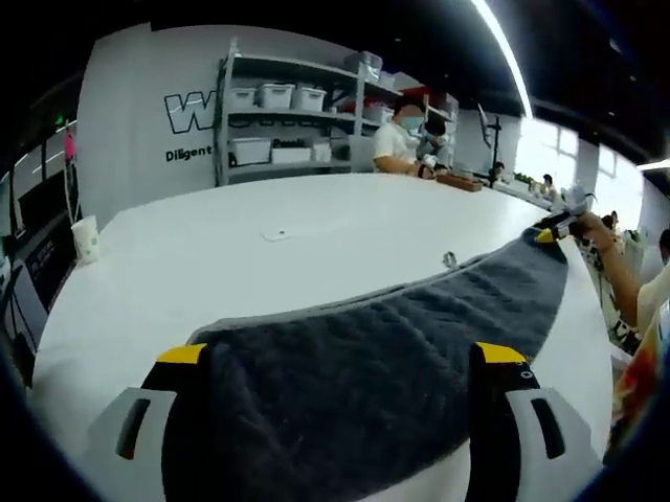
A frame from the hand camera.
Q: From the camera's point of view, which is nearer: the surface at (x=296, y=87) or the surface at (x=371, y=268)?
A: The surface at (x=371, y=268).
Q: Give me the depth of the surface at (x=314, y=142).
A: 2.734 m.
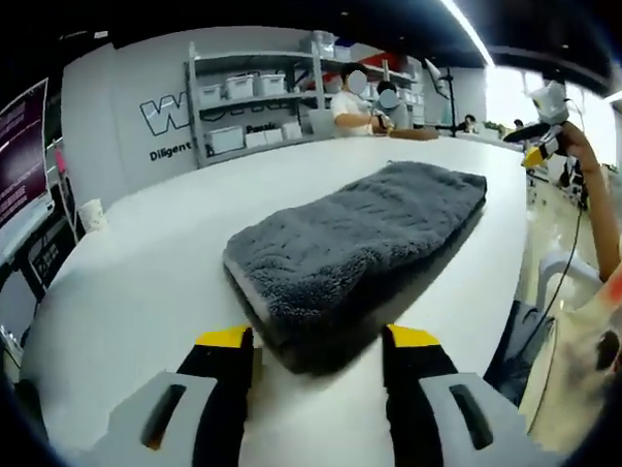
Q: From the camera's point of view, which is nearer: the surface at (x=136, y=169) or the surface at (x=401, y=188)?
A: The surface at (x=401, y=188).
Q: Give me the depth of the surface at (x=274, y=65).
A: 2.309 m.
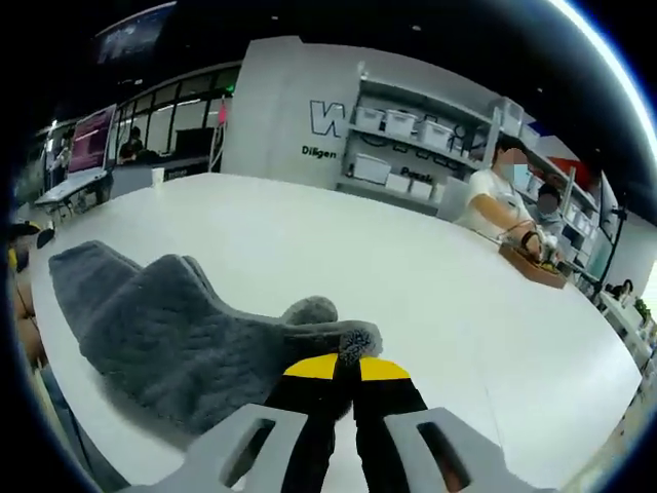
Q: From the camera's point of view, which is nearer: the surface at (x=485, y=393) or the surface at (x=476, y=139)?
A: The surface at (x=485, y=393).
Q: Give me the depth of the surface at (x=440, y=175).
A: 2.456 m.
